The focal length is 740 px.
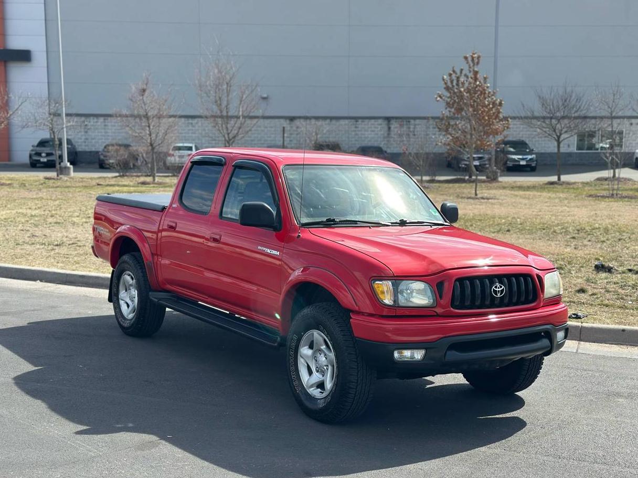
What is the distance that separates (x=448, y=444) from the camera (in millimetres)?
4898

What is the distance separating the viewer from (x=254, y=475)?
431 centimetres

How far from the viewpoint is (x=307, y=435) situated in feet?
16.3

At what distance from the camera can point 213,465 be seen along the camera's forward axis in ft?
14.6

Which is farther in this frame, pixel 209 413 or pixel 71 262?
pixel 71 262

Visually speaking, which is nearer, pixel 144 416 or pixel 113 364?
pixel 144 416

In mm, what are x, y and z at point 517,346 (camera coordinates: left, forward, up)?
(-1356, 5086, -736)

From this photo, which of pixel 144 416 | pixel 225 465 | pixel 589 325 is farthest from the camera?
pixel 589 325

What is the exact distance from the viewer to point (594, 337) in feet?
25.5

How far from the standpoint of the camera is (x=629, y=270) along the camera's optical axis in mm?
10641

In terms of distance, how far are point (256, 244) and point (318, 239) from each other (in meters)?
0.72

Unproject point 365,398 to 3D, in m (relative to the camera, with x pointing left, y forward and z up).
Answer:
(-0.32, 5.00, -1.07)

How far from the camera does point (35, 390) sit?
581cm

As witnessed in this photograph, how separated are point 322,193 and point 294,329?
127 centimetres

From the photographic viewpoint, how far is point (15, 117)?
45.9 m

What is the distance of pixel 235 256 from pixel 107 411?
5.25ft

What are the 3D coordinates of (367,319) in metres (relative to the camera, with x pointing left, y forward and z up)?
(-0.31, 4.86, -0.53)

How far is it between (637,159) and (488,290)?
43.2 meters

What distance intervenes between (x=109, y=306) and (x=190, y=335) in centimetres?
181

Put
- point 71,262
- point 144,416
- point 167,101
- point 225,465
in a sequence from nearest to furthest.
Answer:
point 225,465
point 144,416
point 71,262
point 167,101

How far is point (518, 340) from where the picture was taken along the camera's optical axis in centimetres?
516

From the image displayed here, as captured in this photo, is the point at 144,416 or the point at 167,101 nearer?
the point at 144,416

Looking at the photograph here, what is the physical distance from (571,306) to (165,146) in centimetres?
3038
